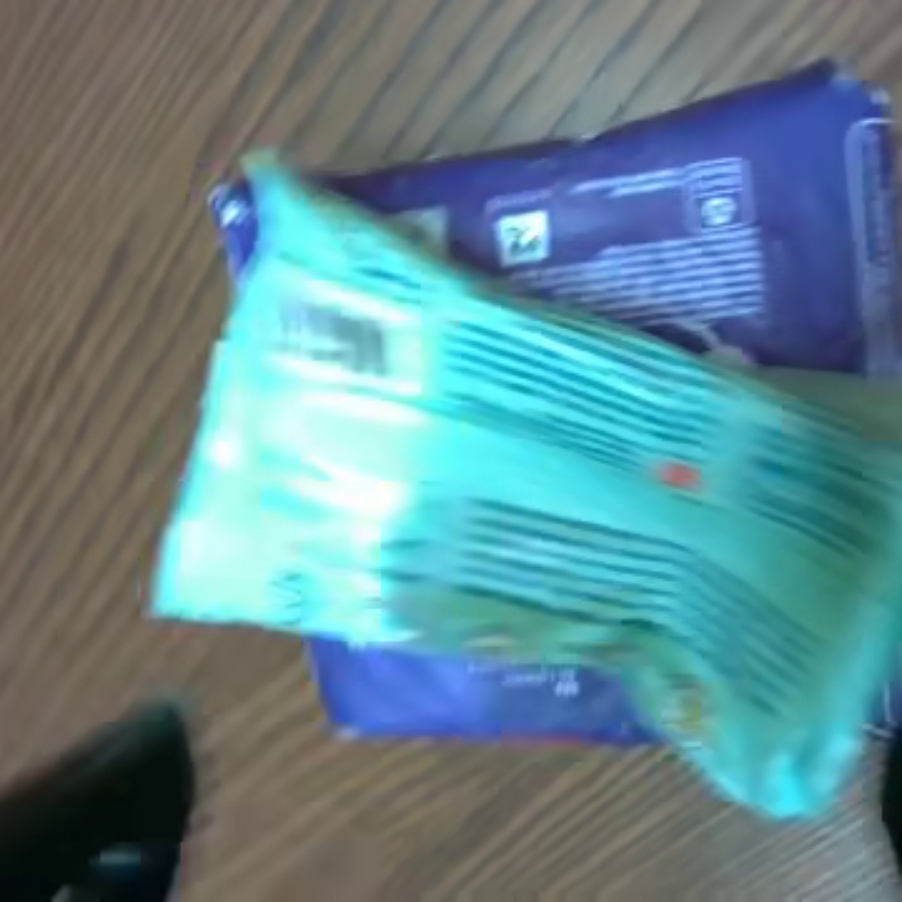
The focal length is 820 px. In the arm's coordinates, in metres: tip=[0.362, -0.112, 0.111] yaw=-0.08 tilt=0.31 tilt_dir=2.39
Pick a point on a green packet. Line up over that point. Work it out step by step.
Green packet: pixel (494, 484)
Where the gripper would land: (602, 588)
Error right in the picture ~ -0.018 m
Error up in the picture ~ 0.018 m
Picture right, in the arm's axes = (cos(yaw), sin(yaw)) = (cos(-0.08), sin(-0.08)) = (0.997, -0.080)
Picture up, in the arm's axes = (-sin(yaw), cos(yaw)) = (0.080, 0.997)
Move = error right * picture right + error up * picture up = -0.018 * (0.997, -0.080) + 0.018 * (0.080, 0.997) = (-0.017, 0.019) m
New position = tip + move = (0.362, -0.112) + (-0.017, 0.019) = (0.345, -0.093) m
Distance to move = sqrt((-0.017)**2 + 0.019**2) = 0.025 m
Already lined up (within 0.02 m)? 0.025 >= 0.02, so no
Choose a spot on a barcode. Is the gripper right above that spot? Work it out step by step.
Barcode: pixel (331, 336)
Where the gripper would land: (602, 588)
Error right in the picture ~ -0.045 m
Error up in the picture ~ 0.041 m
Picture right, in the arm's axes = (cos(yaw), sin(yaw)) = (cos(-0.08), sin(-0.08)) = (0.997, -0.080)
Picture up, in the arm's axes = (-sin(yaw), cos(yaw)) = (0.080, 0.997)
Move = error right * picture right + error up * picture up = -0.045 * (0.997, -0.080) + 0.041 * (0.080, 0.997) = (-0.042, 0.044) m
New position = tip + move = (0.362, -0.112) + (-0.042, 0.044) = (0.320, -0.068) m
Distance to move = sqrt((-0.042)**2 + 0.044**2) = 0.061 m
Lined up (within 0.02 m)? 0.061 >= 0.02, so no
